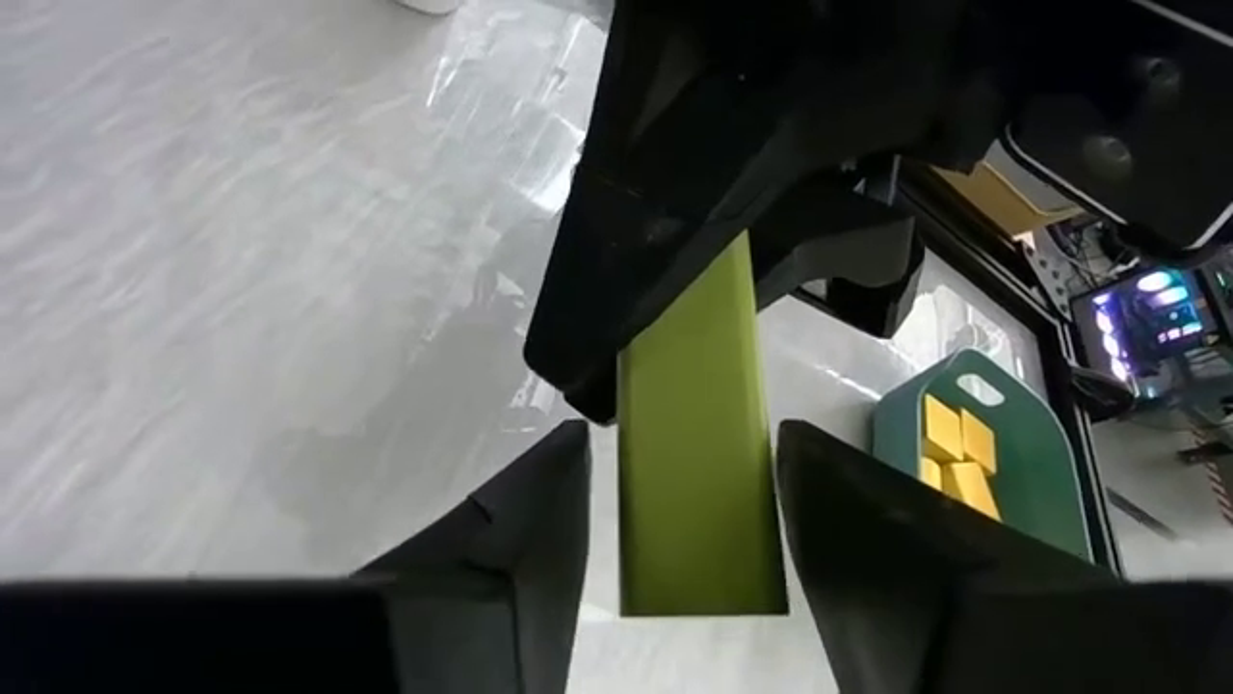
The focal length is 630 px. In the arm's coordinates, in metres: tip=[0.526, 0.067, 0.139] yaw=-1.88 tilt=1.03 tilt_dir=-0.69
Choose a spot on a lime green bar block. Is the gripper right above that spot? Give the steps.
Lime green bar block: pixel (700, 521)
Spot straight below the gripper: (678, 455)
Offset right in the picture ≈ -0.004 m
Offset up in the picture ≈ -0.015 m
Picture right, in the arm's axes = (cos(yaw), sin(yaw)) = (cos(-1.88), sin(-1.88)) = (-0.304, -0.953)
Picture up, in the arm's axes = (-sin(yaw), cos(yaw)) = (0.953, -0.304)
Move = offset right * picture right + offset up * picture up = -0.004 * (-0.304, -0.953) + (-0.015) * (0.953, -0.304) = (-0.013, 0.008) m
New position = tip + move = (0.526, 0.067) + (-0.013, 0.008) = (0.513, 0.075) m
Length of the move = sqrt((-0.013)^2 + 0.008^2) = 0.015 m
Lined up (within 0.02 m)? 0.015 < 0.02, so yes
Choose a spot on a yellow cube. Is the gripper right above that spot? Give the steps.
Yellow cube: pixel (939, 417)
Spot straight below the gripper: (678, 455)
Offset right in the picture ≈ 0.256 m
Offset up in the picture ≈ 0.111 m
Picture right, in the arm's axes = (cos(yaw), sin(yaw)) = (cos(-1.88), sin(-1.88)) = (-0.304, -0.953)
Picture up, in the arm's axes = (-sin(yaw), cos(yaw)) = (0.953, -0.304)
Move = offset right * picture right + offset up * picture up = 0.256 * (-0.304, -0.953) + 0.111 * (0.953, -0.304) = (0.028, -0.278) m
New position = tip + move = (0.526, 0.067) + (0.028, -0.278) = (0.554, -0.211) m
Length of the move = sqrt(0.028^2 + (-0.278)^2) = 0.279 m
Lined up (within 0.02 m)? 0.279 >= 0.02, so no
